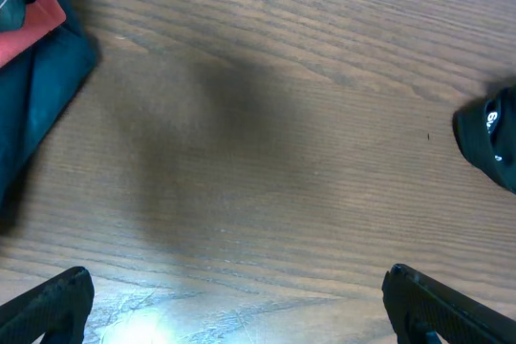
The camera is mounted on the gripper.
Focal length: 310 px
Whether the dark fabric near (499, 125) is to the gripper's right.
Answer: Yes
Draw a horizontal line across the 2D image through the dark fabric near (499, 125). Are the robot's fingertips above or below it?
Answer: Below
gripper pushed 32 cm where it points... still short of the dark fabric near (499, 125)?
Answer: No
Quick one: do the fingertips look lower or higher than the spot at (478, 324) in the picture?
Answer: Higher
